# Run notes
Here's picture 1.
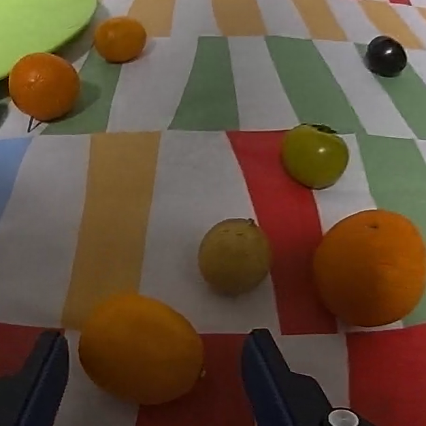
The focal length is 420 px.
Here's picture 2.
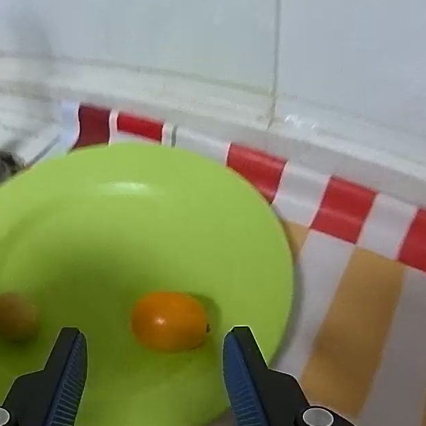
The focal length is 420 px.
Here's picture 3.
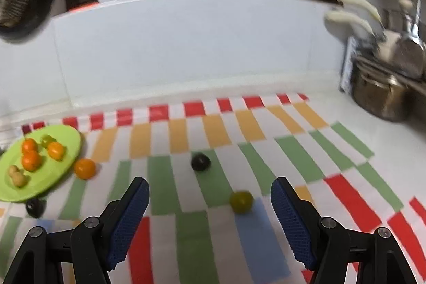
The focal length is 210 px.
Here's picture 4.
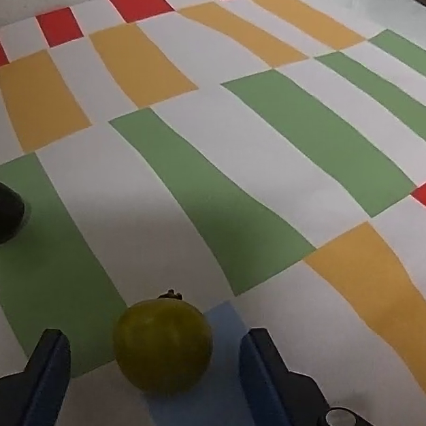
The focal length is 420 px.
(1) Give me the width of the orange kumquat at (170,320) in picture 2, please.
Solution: Width-wise, the orange kumquat at (170,320) in picture 2 comes in at 3.9 cm.
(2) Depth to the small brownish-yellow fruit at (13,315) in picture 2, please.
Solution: The small brownish-yellow fruit at (13,315) in picture 2 has a depth from the camera of 21.1 cm.
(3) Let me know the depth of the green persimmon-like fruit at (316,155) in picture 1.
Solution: In camera coordinates, the green persimmon-like fruit at (316,155) in picture 1 has a depth of 16.2 cm.
